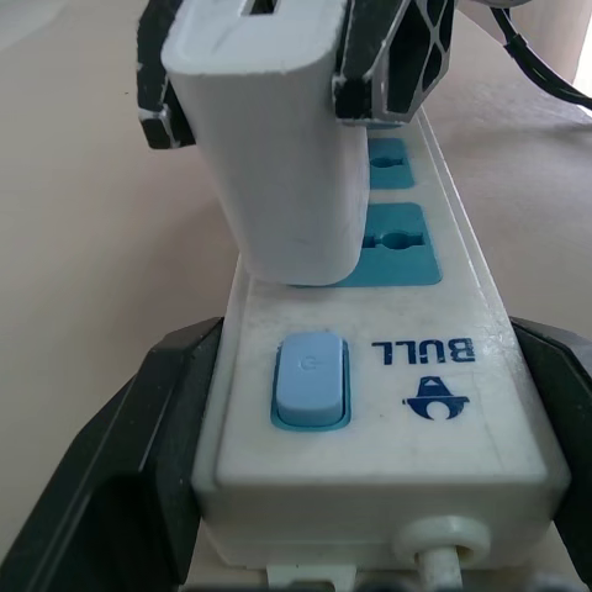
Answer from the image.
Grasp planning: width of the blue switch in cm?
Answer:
1.1 centimetres
